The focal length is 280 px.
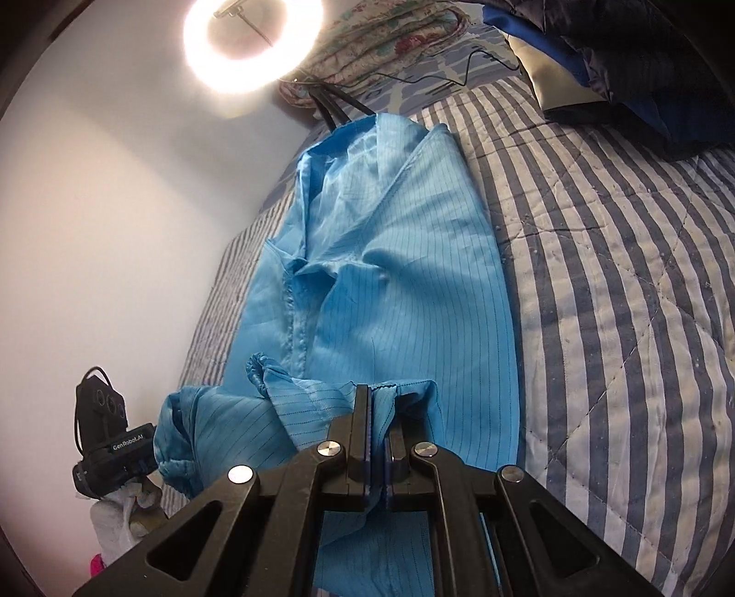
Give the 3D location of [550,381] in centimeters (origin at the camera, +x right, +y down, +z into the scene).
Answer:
(9.1, 3.3, 11.6)

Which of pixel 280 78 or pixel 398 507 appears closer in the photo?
pixel 398 507

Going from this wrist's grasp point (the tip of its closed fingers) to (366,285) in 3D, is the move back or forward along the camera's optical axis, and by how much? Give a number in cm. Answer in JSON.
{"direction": "forward", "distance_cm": 9.6}

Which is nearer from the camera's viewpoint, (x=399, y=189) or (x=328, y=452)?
(x=328, y=452)

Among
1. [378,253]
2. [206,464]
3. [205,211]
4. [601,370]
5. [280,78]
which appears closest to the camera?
[601,370]

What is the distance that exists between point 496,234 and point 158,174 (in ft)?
2.653

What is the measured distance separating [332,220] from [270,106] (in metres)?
0.950

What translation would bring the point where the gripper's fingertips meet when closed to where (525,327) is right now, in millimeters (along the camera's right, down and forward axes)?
(86, -30, 8)

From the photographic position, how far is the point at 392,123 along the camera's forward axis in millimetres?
320

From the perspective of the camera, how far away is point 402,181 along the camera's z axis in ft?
0.844

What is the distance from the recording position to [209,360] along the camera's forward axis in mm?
415

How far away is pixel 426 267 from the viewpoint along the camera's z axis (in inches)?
7.63

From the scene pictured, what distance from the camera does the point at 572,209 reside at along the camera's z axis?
5.65 inches

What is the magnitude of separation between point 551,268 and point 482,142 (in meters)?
0.169

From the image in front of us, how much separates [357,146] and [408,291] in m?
0.294

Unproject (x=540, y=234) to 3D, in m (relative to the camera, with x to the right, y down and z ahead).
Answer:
(0.113, -0.051, 0.153)

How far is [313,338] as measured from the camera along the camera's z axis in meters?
0.239

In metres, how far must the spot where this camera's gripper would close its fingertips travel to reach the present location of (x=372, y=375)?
0.056

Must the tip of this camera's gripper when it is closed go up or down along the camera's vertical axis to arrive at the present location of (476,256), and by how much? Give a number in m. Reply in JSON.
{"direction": "up", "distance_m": 0.075}

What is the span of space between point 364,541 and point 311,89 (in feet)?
2.078

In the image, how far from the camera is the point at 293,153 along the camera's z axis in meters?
0.919

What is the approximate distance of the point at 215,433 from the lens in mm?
138

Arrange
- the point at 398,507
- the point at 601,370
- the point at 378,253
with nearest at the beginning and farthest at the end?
the point at 398,507
the point at 601,370
the point at 378,253

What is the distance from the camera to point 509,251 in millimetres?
166

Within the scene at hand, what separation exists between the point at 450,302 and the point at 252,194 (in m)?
0.810

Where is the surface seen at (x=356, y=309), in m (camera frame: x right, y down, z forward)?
(-0.006, -0.004, 0.222)

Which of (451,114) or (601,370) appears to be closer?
(601,370)
